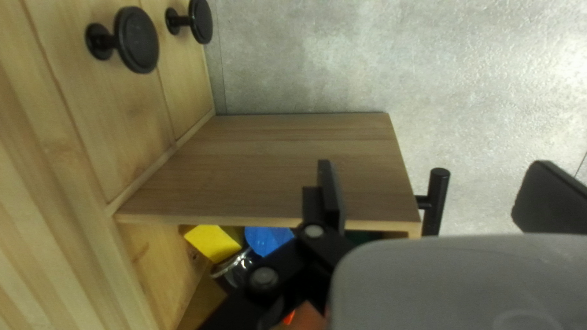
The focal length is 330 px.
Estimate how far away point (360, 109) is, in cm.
28.8
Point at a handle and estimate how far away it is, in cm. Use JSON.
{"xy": [133, 39], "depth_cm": 15.7}
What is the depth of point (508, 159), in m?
0.285
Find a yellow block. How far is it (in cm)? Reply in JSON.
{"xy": [211, 240], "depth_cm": 27.3}
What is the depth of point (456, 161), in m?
0.294
